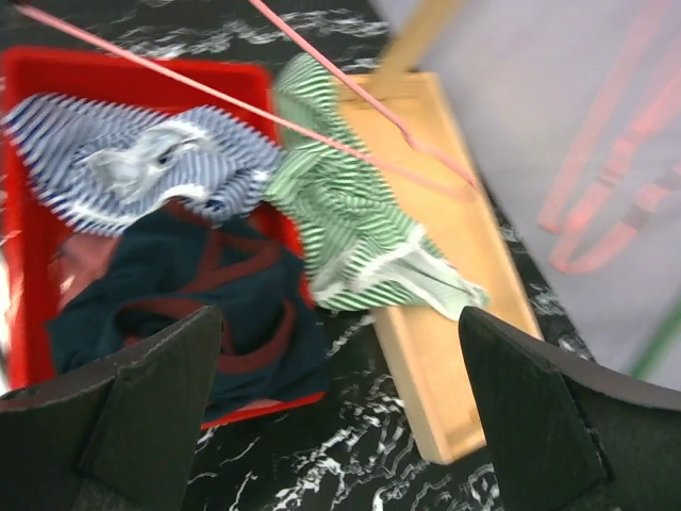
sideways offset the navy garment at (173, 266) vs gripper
left 6.3 inches
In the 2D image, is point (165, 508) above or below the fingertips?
below
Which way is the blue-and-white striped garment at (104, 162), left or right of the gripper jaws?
left
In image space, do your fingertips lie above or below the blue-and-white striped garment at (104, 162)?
below
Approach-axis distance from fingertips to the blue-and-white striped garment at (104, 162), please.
10.9 inches
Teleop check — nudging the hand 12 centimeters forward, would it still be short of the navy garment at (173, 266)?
yes
